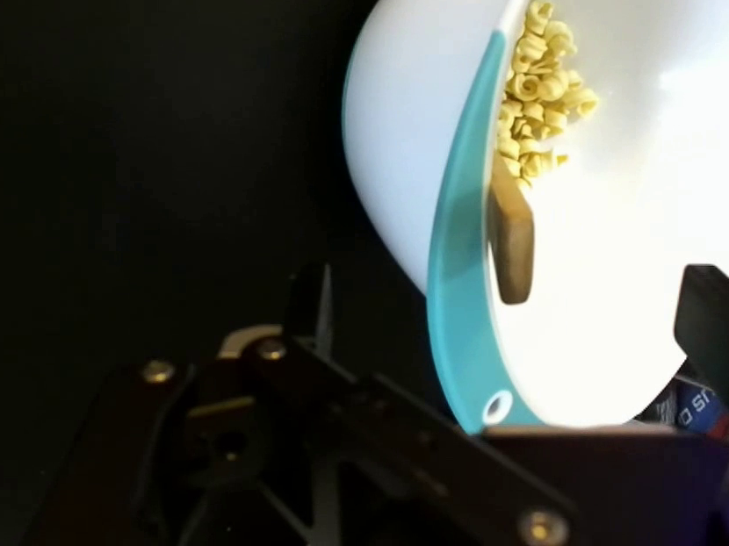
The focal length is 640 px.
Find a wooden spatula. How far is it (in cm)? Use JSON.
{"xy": [509, 211], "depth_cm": 16.6}
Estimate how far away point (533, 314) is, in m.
0.389
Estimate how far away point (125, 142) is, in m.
0.282
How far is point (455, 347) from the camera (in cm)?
22.1
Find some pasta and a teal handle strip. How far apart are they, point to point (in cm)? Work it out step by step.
Pasta: at (548, 95), depth ≈ 42.0 cm
Teal handle strip: at (474, 377), depth ≈ 23.0 cm
Offset in the image plane ≈ 15.9 cm
Depth offset = 42.0 − 23.0 = 19.0 cm
Straight-line distance = √(offset in the image plane² + depth offset²) = √(15.9² + 19.0²) = 24.8 cm
